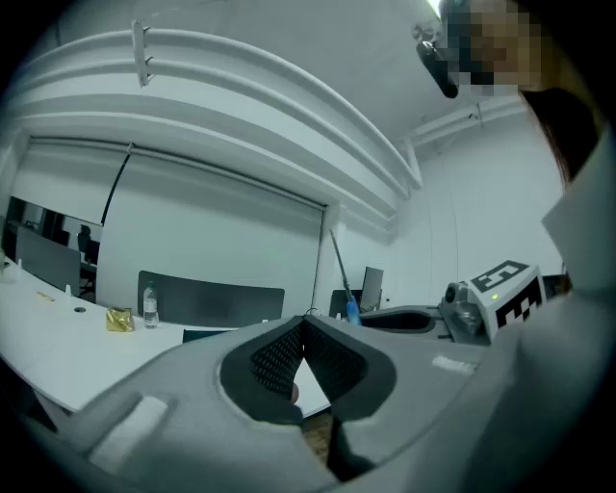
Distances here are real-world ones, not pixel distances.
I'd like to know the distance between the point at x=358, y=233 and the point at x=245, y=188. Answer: Approx. 46.4 inches
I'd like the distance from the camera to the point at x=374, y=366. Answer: Approx. 1.7 inches
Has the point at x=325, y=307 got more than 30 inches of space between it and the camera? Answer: Yes
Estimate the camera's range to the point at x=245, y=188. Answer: Approx. 41.8 inches
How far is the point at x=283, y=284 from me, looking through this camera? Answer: Approx. 46.4 inches
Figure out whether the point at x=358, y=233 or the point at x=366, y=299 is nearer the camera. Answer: The point at x=366, y=299
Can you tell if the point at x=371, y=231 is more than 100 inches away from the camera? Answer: No
